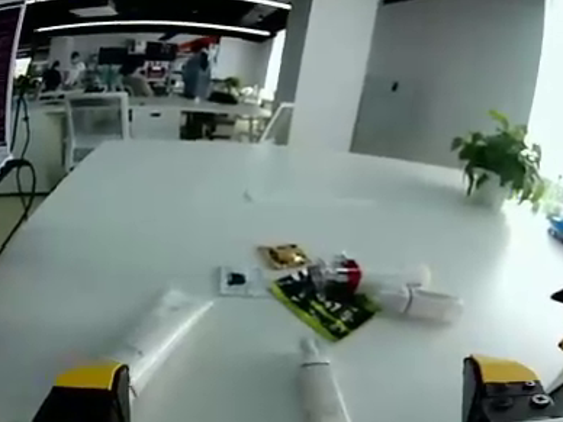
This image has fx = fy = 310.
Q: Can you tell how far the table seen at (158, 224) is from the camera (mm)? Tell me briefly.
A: That's 498 mm.
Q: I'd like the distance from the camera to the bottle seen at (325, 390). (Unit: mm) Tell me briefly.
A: Roughly 218 mm.
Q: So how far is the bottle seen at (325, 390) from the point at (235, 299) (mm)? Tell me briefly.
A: Roughly 167 mm in a straight line.
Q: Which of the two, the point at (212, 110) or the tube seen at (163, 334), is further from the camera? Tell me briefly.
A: That would be the point at (212, 110).
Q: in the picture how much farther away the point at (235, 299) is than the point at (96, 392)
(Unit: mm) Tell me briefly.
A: The gap is 283 mm.
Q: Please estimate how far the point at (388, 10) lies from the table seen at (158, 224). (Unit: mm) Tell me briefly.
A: Just about 4297 mm.
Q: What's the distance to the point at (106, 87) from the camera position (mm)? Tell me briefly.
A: Approximately 3635 mm.
